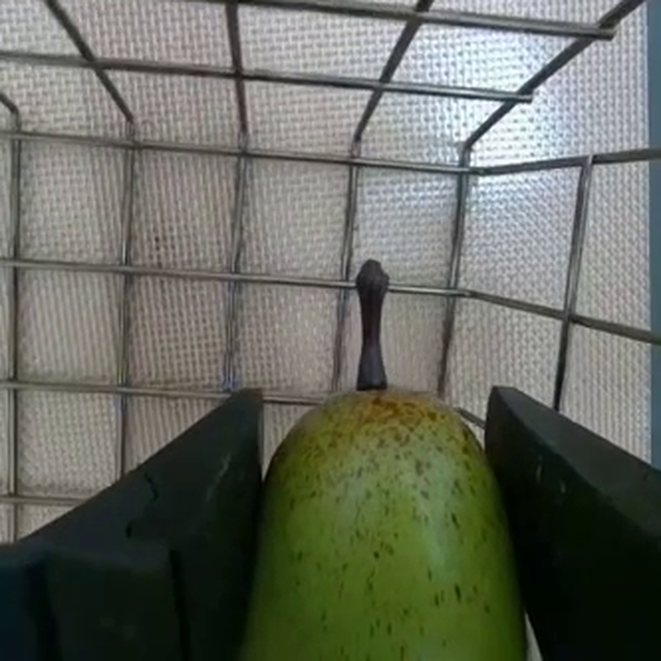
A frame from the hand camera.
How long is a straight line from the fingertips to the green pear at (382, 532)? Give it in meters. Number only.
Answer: 0.031
